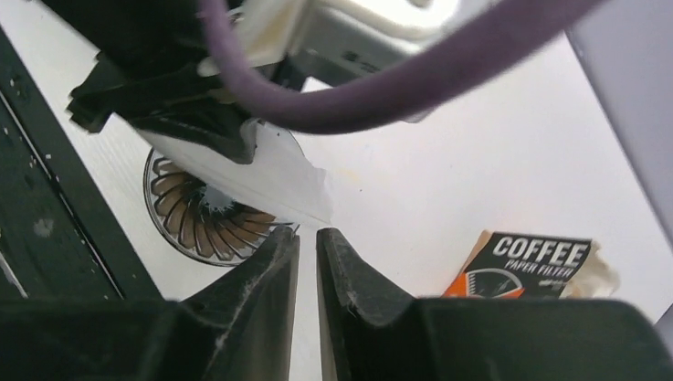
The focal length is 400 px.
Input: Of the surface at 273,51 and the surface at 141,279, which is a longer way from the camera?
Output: The surface at 141,279.
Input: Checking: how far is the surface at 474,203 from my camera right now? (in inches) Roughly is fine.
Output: About 21 inches.
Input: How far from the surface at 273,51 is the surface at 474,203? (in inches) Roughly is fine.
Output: About 19 inches.
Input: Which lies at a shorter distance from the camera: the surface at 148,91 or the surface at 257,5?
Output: The surface at 257,5.
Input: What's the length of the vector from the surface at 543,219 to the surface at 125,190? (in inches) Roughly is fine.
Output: About 22 inches.
